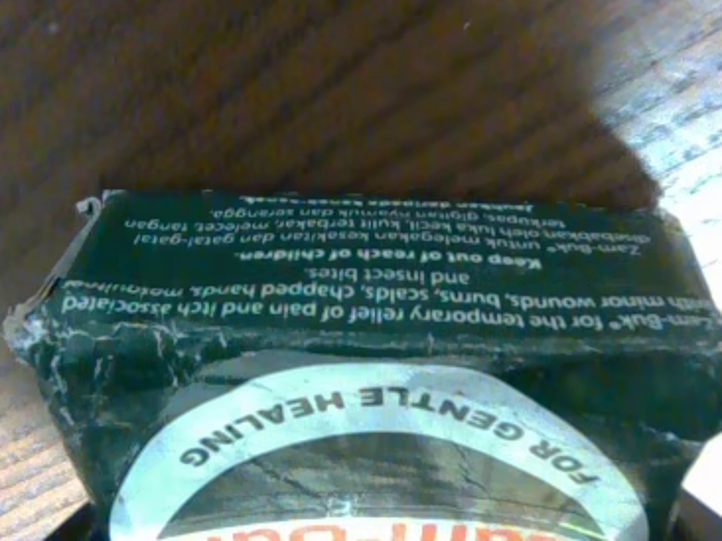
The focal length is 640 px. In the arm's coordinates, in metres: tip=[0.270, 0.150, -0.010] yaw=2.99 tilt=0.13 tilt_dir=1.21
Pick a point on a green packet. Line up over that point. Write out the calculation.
Green packet: pixel (391, 395)
Where the gripper would land: (361, 480)
Error right in the picture ~ 0.003 m
Error up in the picture ~ 0.043 m
Picture right, in the arm's axes = (cos(yaw), sin(yaw)) = (cos(2.99), sin(2.99)) = (-0.989, 0.151)
Picture up, in the arm's axes = (-sin(yaw), cos(yaw)) = (-0.151, -0.989)
Move = error right * picture right + error up * picture up = 0.003 * (-0.989, 0.151) + 0.043 * (-0.151, -0.989) = (-0.009, -0.042) m
Target = tip + move = (0.270, 0.150) + (-0.009, -0.042) = (0.261, 0.108) m
Length of the move = sqrt((-0.009)**2 + (-0.042)**2) = 0.043 m
Lined up already (within 0.02 m)? 0.043 >= 0.02, so no
